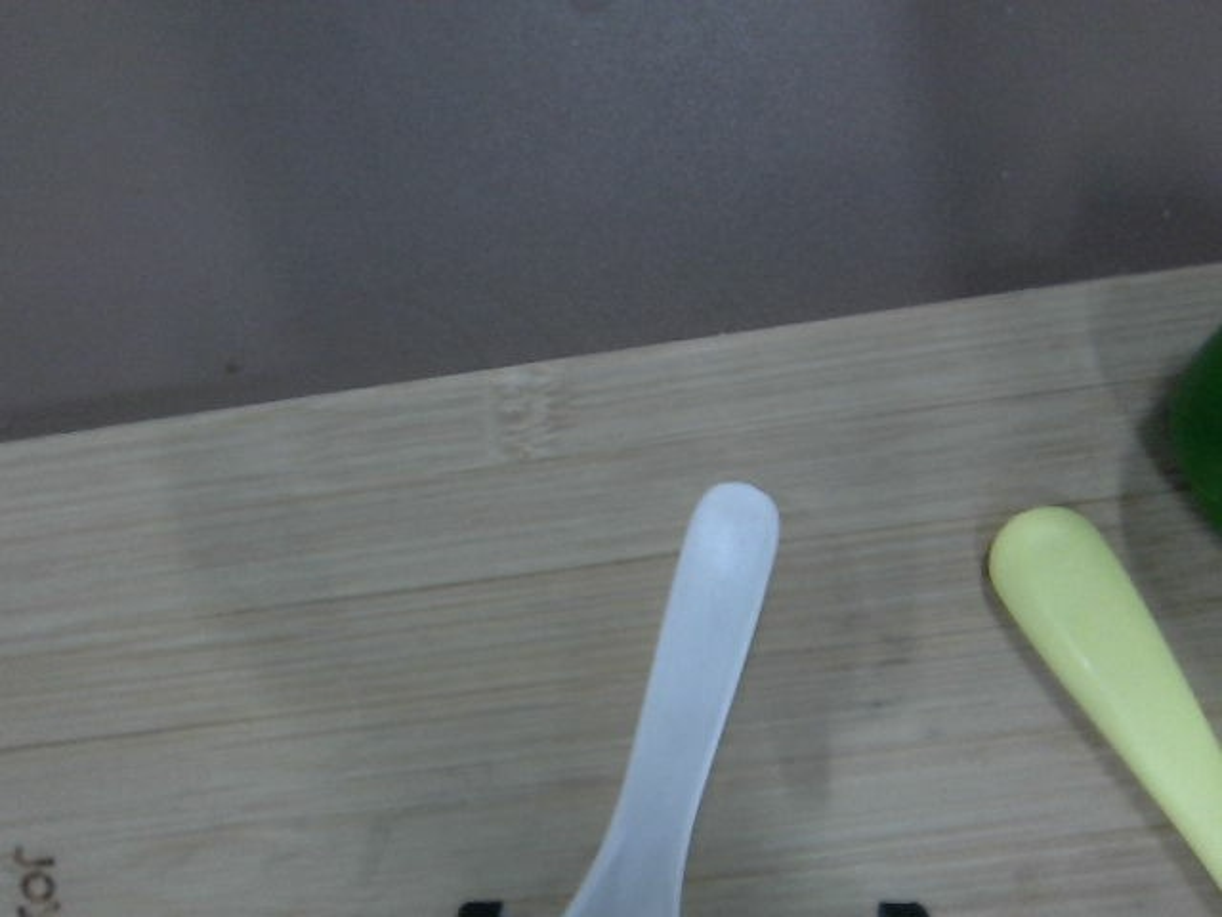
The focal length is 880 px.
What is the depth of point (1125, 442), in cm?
17.1
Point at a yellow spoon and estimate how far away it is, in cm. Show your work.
Position in the image: (1108, 650)
Opposite edges: (1090, 723), (1176, 662)
Size in pixels = sqrt((1176 - 1090)^2 + (723 - 662)^2) = 105 px
Actual size ≈ 1.9 cm
Distance from the camera = focal length * actual size / size in pixels = 880 * 1.9 / 105 = 15.9 cm
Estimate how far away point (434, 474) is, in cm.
17.8
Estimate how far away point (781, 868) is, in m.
0.18
